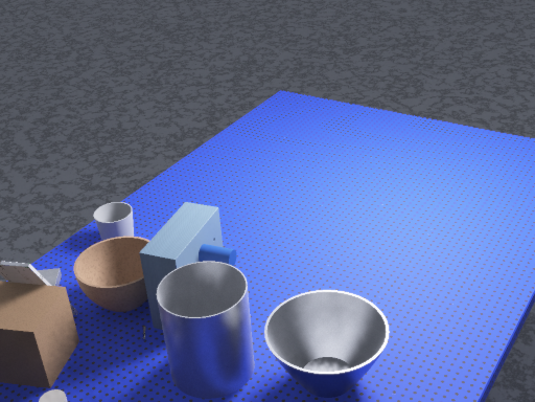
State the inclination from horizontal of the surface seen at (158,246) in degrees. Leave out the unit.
0
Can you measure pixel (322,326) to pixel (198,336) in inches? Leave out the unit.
8.0
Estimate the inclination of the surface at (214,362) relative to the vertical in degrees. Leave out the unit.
0
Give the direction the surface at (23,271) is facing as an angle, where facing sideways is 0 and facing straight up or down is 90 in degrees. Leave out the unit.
28
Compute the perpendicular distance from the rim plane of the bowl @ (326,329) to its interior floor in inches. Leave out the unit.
3.4
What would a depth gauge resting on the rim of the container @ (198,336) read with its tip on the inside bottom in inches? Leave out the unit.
5.6
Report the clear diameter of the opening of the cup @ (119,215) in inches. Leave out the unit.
2.7
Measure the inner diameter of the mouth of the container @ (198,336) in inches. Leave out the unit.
4.7
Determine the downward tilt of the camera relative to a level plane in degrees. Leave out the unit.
31
